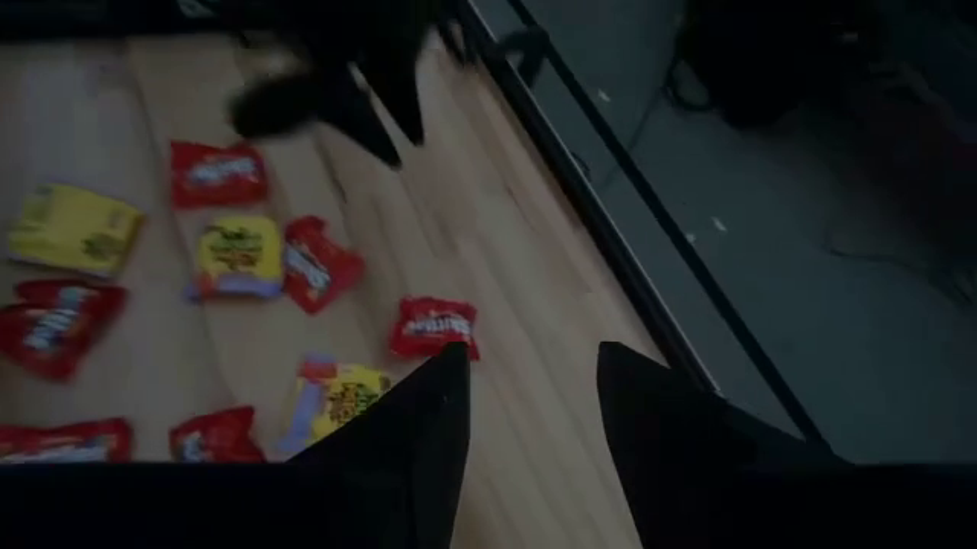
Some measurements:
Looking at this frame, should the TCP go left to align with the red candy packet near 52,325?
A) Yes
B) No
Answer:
A) Yes
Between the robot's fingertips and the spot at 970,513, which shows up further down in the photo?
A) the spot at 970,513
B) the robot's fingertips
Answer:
A) the spot at 970,513
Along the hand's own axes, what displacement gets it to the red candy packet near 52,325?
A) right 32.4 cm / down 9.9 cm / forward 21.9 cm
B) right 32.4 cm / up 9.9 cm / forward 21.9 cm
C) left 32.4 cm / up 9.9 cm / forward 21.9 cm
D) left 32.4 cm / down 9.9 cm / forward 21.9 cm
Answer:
D) left 32.4 cm / down 9.9 cm / forward 21.9 cm
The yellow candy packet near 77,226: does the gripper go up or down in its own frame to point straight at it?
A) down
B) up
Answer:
A) down
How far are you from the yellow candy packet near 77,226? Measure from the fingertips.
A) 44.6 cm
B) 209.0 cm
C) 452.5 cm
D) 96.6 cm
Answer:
A) 44.6 cm
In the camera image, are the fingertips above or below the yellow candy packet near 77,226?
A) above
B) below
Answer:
B) below
